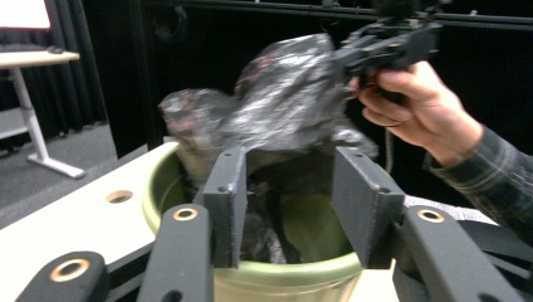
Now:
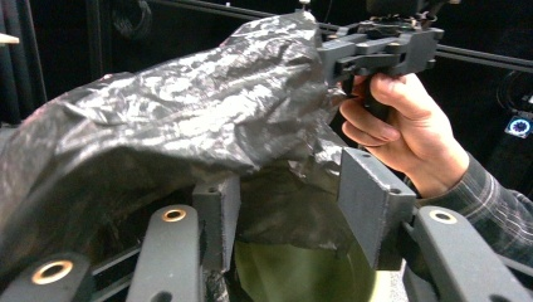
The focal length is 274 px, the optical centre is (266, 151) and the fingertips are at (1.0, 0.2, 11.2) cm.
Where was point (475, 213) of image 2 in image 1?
[491, 178]
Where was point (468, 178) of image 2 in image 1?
[481, 147]
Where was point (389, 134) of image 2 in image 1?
[403, 114]
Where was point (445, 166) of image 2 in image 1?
[458, 138]
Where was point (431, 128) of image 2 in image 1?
[439, 107]
